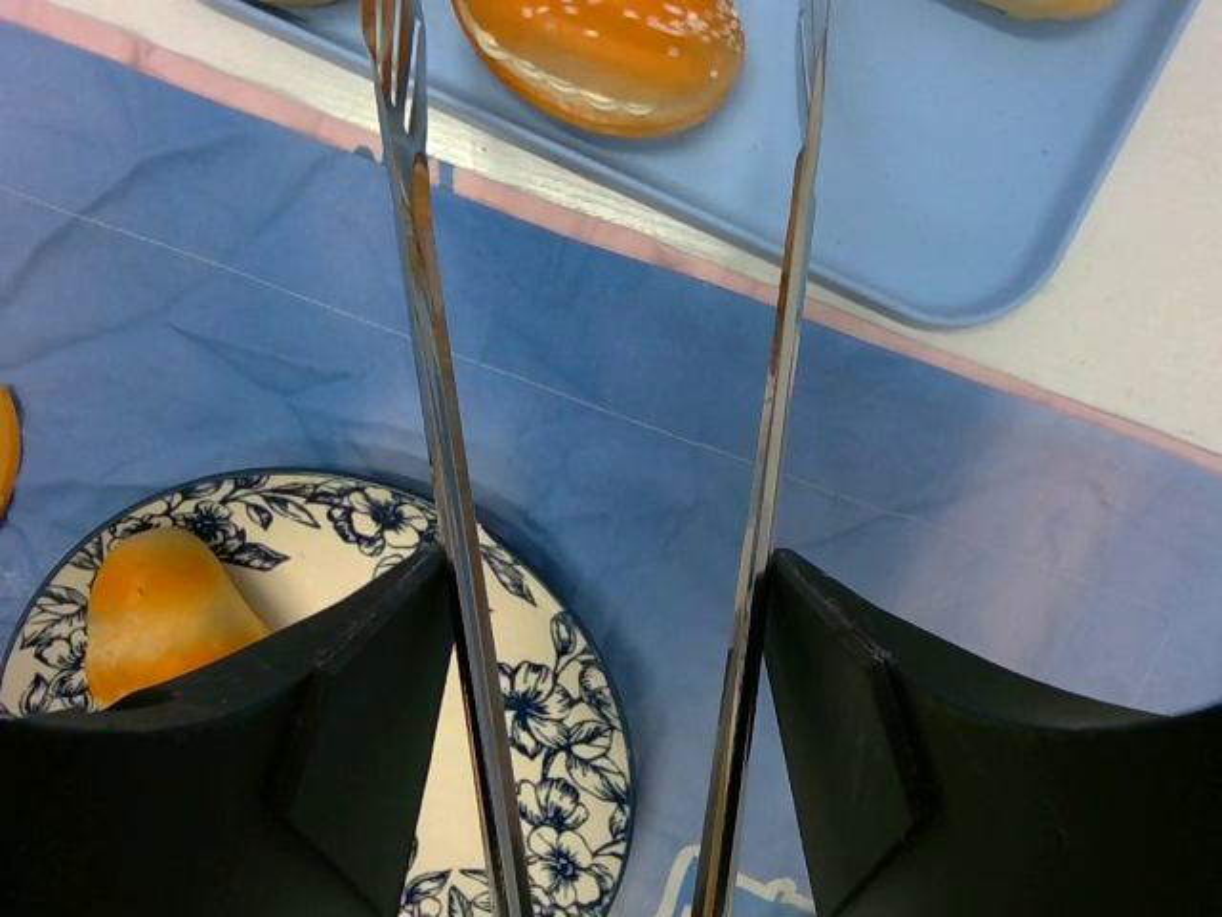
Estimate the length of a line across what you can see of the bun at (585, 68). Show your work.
True size ≈ 7.1 cm
Opposite edges: (489, 68), (741, 68)
Size in the image = 741 - 489 = 252 px
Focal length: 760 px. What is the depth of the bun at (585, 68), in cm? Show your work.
Depth = focal length × true size / size in the image = 760 × 7.1 / 252 = 21.4 cm
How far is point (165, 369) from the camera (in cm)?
24.8
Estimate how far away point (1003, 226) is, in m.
0.23
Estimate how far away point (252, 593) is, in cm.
25.4
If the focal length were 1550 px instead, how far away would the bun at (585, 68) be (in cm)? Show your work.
Depth = focal length × true size / size in the image = 1550 × 7.1 / 252 = 43.7 cm
